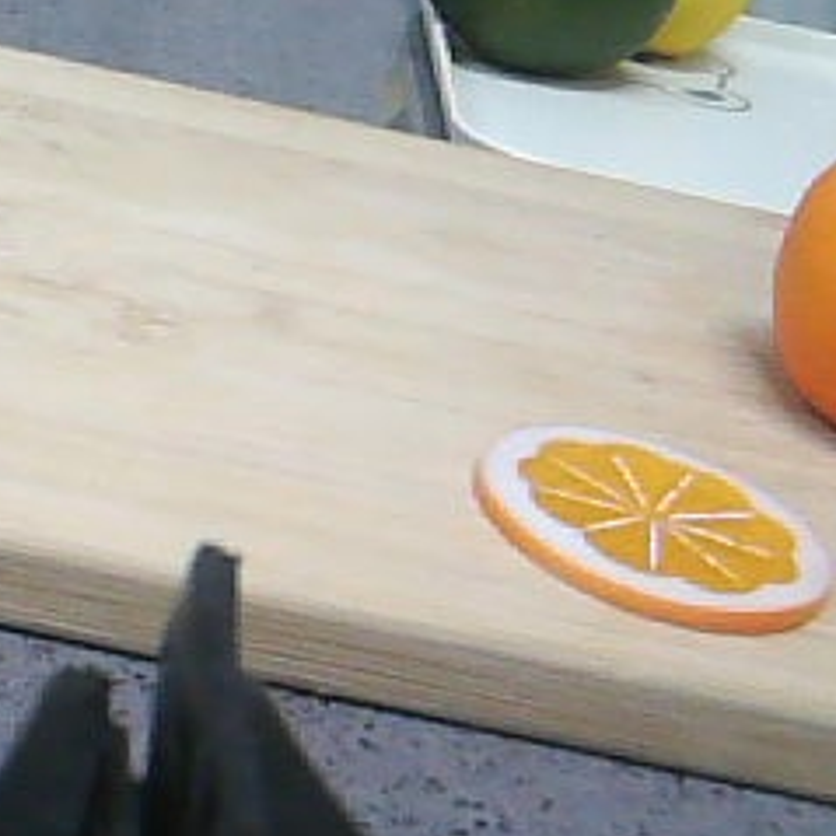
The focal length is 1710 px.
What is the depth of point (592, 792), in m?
0.25
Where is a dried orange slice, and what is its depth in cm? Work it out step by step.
Location: (652, 529)
Endpoints: (480, 461), (824, 598)
Size in pixels = √((824 - 480)² + (598 - 461)²) = 370 px
Actual size ≈ 5.8 cm
Distance = focal length × actual size / size in pixels = 1710 × 5.8 / 370 = 26.8 cm
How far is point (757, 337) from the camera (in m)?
0.38
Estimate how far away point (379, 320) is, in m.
0.35
